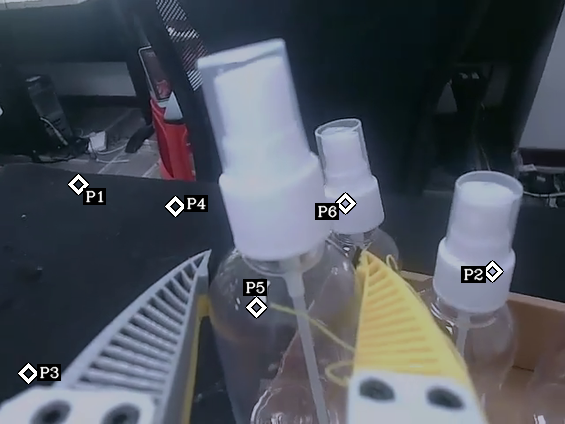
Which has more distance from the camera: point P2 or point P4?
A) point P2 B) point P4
B)

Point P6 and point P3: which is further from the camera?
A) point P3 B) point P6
A)

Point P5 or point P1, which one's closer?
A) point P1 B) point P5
B)

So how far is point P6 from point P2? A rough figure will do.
5 centimetres

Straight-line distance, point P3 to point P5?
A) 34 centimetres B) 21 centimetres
B)

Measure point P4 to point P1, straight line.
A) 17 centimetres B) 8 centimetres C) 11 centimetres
C)

